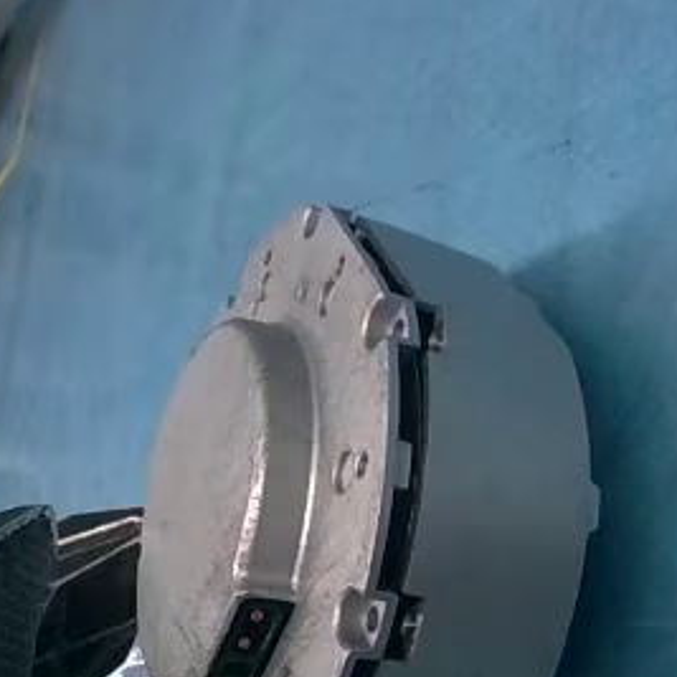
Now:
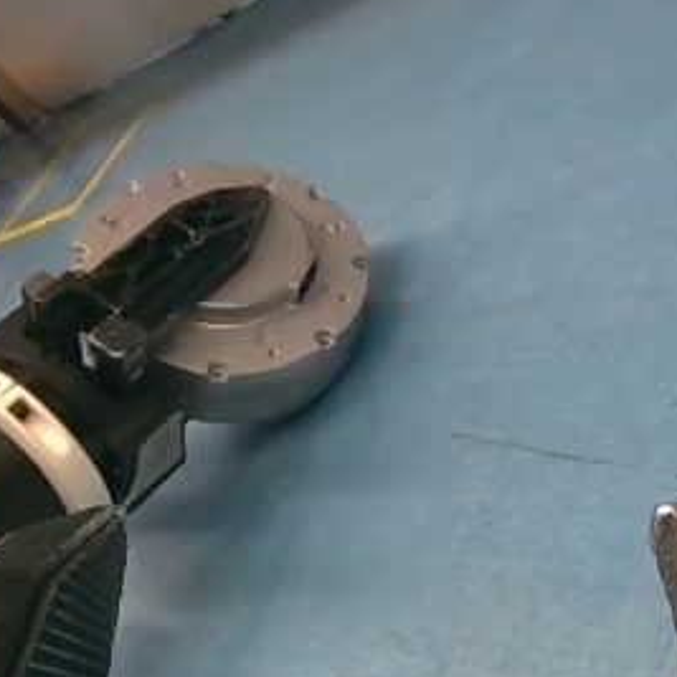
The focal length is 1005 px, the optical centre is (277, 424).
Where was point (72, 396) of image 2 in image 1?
moved
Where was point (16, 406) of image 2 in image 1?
moved
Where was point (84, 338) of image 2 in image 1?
moved
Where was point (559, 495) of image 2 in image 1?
hidden
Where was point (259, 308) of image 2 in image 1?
moved
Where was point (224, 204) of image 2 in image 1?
moved
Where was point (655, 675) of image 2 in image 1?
hidden
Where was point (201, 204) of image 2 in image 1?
moved
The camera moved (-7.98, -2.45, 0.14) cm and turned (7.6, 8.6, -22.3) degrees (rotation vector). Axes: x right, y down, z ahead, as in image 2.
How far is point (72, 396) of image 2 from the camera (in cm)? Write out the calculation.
Match in image 1: it moved, so can't triangulate
Estimated depth ~ 28.1 cm
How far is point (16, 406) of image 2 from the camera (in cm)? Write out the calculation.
Match in image 1: it moved, so can't triangulate
Estimated depth ~ 26.4 cm
